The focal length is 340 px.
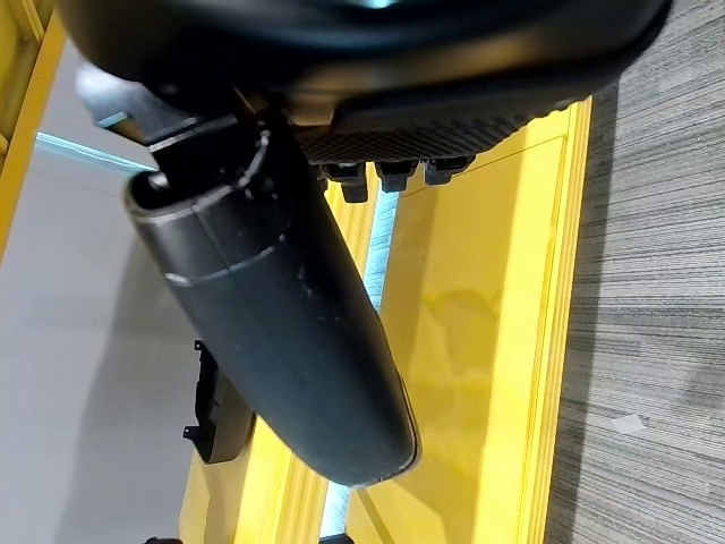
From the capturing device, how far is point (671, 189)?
21.21 inches

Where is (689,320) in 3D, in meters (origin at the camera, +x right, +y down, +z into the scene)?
(0.481, 0.057, 0.496)

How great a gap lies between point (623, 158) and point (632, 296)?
0.25 m

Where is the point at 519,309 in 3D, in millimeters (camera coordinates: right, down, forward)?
(245, 44, 526)

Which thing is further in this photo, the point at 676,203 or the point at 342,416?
the point at 676,203

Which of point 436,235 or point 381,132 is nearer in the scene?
point 381,132

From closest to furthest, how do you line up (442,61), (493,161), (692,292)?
(442,61)
(692,292)
(493,161)

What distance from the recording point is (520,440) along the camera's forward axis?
479 millimetres

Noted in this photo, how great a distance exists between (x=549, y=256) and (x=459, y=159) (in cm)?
48.1

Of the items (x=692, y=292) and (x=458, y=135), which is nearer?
(x=458, y=135)

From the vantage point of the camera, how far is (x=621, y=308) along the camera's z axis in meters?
0.57

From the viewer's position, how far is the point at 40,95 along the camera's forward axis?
0.50m

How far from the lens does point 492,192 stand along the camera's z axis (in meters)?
0.63

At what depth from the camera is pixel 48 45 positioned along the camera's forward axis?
0.51 m

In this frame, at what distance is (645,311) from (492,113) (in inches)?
25.65

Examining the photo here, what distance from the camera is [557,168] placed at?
525 millimetres

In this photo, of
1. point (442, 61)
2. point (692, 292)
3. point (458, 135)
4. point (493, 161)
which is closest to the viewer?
point (442, 61)

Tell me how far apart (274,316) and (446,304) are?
2.114 ft

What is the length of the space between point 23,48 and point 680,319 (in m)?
1.05

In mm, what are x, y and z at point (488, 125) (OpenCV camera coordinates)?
(25, -31, 68)

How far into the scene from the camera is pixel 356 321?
0.07 metres

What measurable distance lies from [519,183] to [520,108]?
1.940 feet

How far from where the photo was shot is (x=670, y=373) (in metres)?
0.50
